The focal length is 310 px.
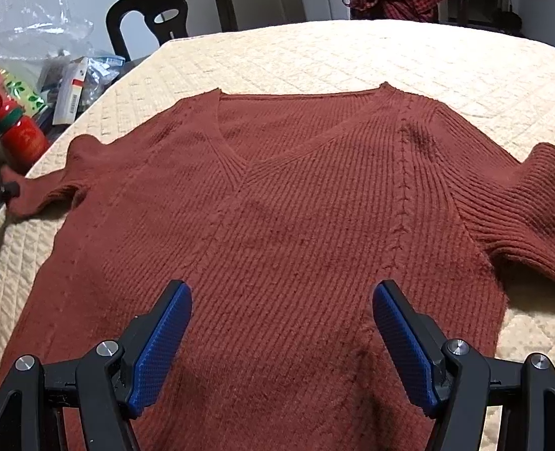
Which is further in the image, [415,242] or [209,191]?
[209,191]

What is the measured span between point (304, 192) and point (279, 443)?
144 mm

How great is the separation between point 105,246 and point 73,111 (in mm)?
411

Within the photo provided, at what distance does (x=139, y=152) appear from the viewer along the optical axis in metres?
0.28

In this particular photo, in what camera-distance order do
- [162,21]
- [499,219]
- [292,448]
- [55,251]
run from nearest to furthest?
[292,448] < [499,219] < [55,251] < [162,21]

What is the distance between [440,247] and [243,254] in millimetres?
107

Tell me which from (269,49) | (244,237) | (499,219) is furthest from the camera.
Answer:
(269,49)

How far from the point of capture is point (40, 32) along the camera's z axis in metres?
0.32

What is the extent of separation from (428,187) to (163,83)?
395 millimetres

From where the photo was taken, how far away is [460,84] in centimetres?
25.0

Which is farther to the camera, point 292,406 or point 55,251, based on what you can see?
point 55,251

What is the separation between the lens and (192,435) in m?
0.12

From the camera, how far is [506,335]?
0.373 feet

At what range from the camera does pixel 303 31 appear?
422 mm

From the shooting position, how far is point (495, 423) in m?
0.09

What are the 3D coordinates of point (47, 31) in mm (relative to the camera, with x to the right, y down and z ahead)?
(-390, -315, 331)

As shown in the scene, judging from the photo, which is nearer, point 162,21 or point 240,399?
point 240,399

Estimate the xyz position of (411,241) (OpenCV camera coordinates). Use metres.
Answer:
(0.070, 0.009, 0.151)

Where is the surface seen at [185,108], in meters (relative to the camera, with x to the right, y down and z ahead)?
(-0.100, -0.125, 0.305)

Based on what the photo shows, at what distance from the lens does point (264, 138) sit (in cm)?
24.8

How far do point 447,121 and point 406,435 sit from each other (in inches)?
8.44

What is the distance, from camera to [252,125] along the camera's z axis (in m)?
0.26

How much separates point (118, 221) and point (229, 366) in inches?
5.80
